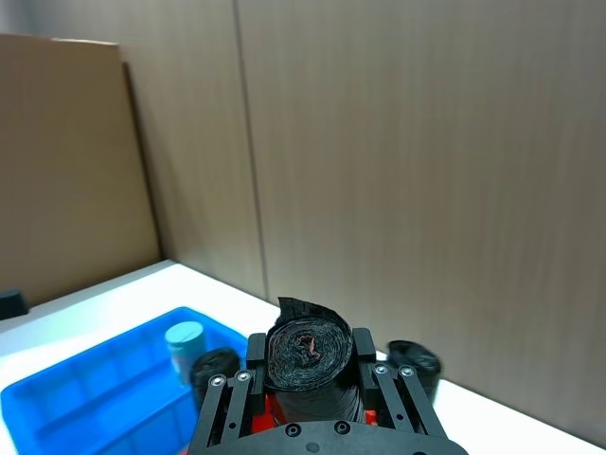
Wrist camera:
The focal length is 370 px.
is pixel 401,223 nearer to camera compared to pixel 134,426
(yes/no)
No.
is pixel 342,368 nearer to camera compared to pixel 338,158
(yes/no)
Yes.
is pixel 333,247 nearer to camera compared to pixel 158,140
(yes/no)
Yes.
